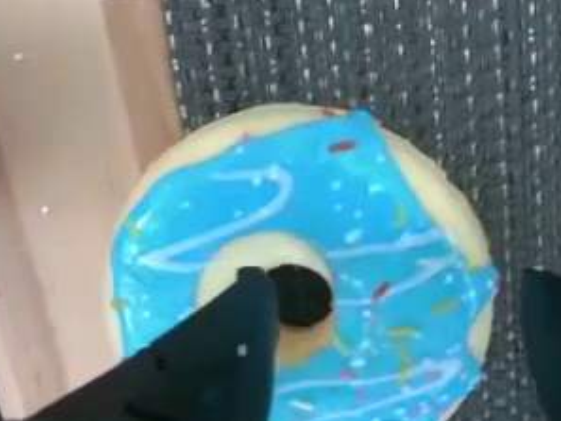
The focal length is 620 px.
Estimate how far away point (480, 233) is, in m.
0.111
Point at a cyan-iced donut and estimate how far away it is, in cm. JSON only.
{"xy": [340, 252], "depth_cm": 10.5}
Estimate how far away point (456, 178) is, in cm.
13.2
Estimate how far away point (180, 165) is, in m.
0.104
